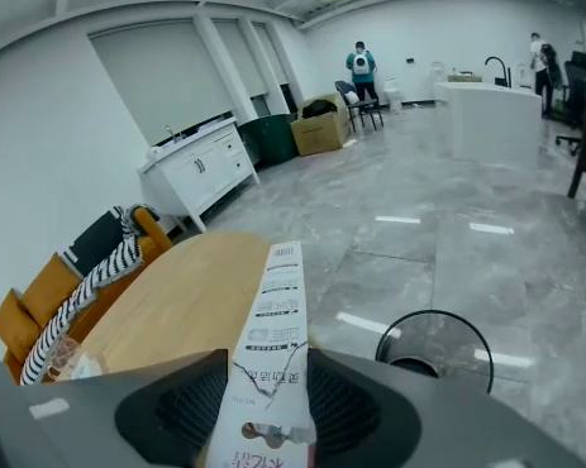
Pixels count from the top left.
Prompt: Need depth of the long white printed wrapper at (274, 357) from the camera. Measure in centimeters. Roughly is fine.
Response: Roughly 9 cm.

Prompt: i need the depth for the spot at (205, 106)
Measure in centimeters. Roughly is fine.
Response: That's 219 cm.

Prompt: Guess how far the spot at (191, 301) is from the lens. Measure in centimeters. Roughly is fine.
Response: The camera is 31 cm from the spot at (191, 301).

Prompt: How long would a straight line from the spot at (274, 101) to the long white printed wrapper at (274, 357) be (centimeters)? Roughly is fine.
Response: 412 cm

